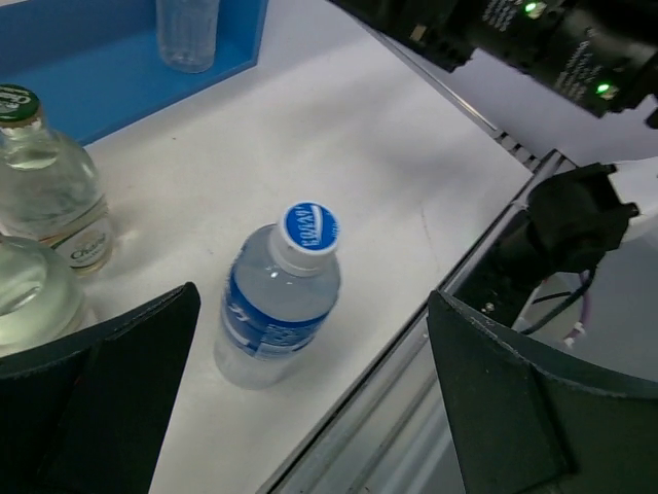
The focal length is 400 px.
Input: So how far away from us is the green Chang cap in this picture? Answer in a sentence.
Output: The z-distance from the camera to the green Chang cap is 20.7 centimeters.
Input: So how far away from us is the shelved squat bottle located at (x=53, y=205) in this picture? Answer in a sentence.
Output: The z-distance from the camera to the shelved squat bottle located at (x=53, y=205) is 24.5 centimeters.
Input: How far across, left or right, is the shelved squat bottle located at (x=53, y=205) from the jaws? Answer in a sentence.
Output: The left/right gap between the gripper fingers and the shelved squat bottle located at (x=53, y=205) measures 16.4 centimeters left.
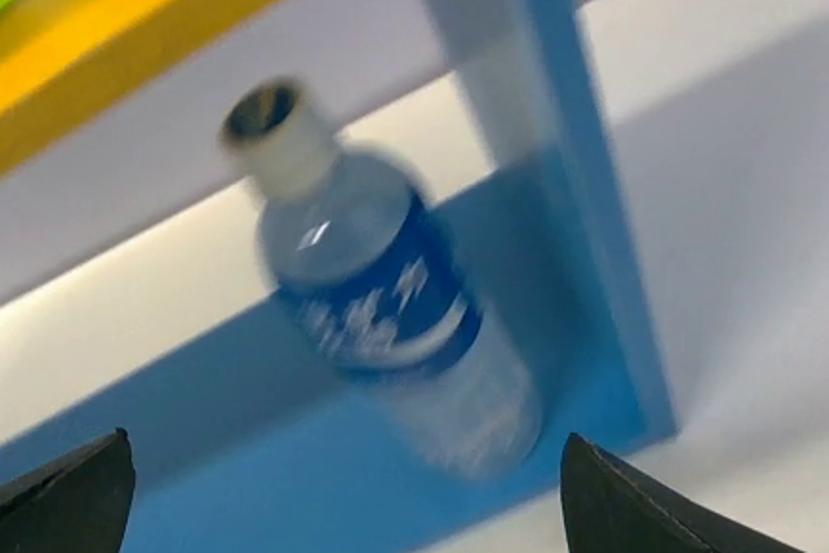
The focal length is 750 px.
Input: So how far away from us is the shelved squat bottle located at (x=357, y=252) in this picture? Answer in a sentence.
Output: The z-distance from the camera to the shelved squat bottle located at (x=357, y=252) is 23.0 centimeters.
